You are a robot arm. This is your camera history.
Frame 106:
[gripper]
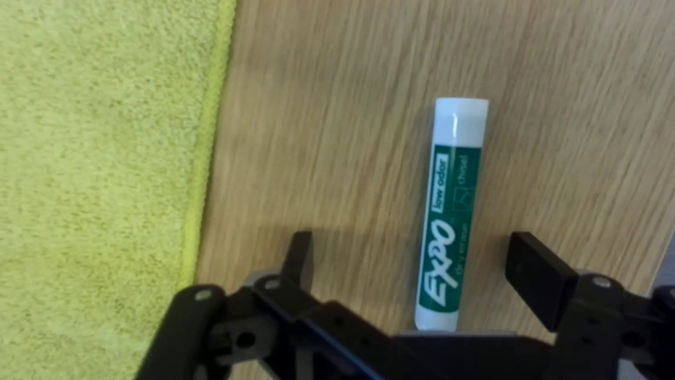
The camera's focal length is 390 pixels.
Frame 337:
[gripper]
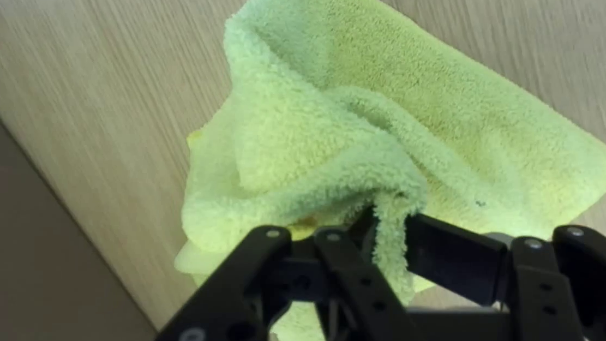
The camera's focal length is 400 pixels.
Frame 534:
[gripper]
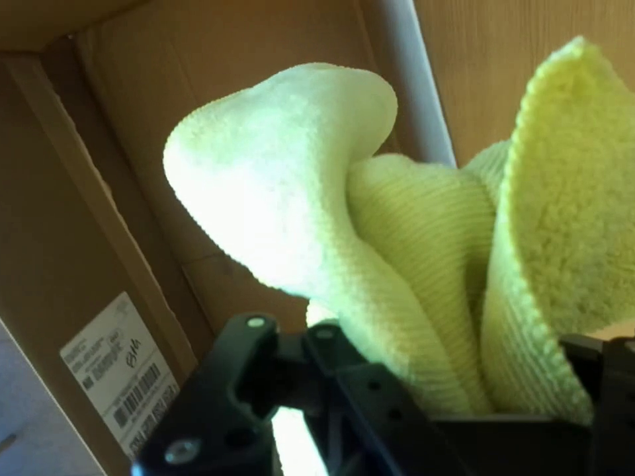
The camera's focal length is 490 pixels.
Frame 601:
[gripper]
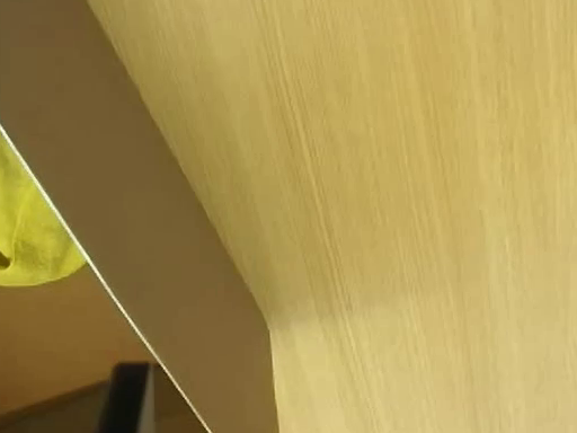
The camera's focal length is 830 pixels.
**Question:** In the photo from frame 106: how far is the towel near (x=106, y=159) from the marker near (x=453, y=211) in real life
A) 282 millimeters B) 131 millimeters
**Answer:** B)

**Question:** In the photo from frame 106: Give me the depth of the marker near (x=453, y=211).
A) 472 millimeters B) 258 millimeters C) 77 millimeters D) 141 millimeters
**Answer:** D)

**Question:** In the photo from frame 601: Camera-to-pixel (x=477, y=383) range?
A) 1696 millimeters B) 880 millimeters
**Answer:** B)

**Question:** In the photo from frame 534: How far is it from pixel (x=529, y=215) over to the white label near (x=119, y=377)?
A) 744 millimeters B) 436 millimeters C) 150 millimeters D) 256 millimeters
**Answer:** B)

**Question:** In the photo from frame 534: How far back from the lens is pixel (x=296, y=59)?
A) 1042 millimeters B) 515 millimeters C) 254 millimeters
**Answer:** B)

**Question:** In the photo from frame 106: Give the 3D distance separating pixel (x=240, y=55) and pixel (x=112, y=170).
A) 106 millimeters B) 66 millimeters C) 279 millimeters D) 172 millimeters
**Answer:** B)

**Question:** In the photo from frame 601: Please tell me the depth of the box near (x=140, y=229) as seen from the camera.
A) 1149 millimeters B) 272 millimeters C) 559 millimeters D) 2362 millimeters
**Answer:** C)

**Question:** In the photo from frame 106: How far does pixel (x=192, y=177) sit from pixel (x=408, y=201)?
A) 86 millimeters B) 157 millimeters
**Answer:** A)

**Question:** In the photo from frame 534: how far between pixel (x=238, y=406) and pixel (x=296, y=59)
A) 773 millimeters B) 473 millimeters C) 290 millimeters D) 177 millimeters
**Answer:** B)

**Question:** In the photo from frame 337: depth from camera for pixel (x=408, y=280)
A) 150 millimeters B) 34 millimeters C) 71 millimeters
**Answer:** A)

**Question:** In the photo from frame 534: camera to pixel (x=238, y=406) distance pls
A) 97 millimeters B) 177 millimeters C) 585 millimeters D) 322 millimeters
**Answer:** A)

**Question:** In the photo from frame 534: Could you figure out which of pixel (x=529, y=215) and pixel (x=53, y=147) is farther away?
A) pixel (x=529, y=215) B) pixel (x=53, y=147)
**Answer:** B)

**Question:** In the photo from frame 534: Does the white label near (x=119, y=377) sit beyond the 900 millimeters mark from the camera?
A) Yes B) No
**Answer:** B)

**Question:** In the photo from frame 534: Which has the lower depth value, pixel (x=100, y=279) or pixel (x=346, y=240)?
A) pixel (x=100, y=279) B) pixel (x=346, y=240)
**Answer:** B)

